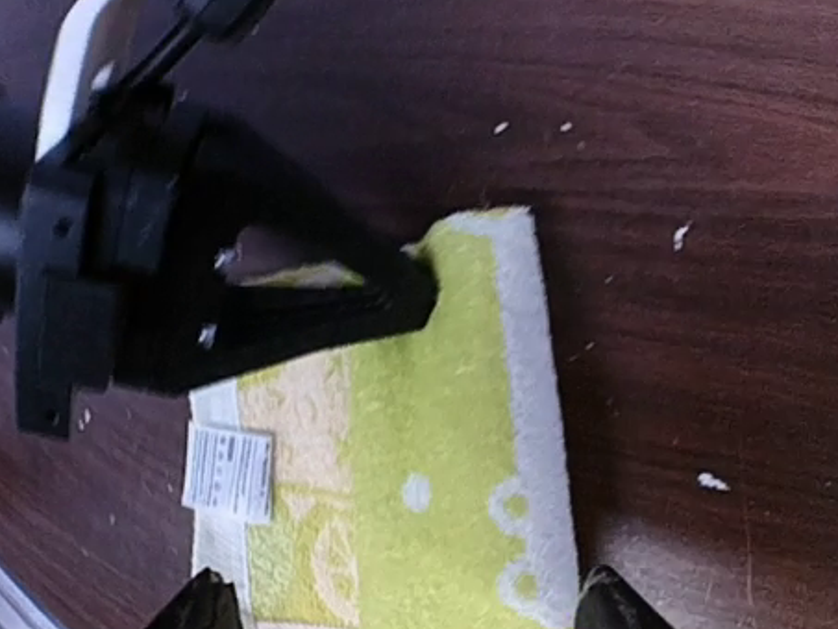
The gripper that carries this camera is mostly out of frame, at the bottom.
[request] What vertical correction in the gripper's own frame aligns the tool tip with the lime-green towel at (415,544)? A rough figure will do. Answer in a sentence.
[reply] The up/down offset of the lime-green towel at (415,544) from the tool axis, in the tool frame, is 4 cm down.
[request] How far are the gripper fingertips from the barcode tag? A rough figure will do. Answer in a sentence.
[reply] The barcode tag lies roughly 12 cm from the fingertips.
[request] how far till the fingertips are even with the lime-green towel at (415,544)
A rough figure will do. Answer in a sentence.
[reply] The approach-axis offset between the TCP and the lime-green towel at (415,544) is 5 cm.
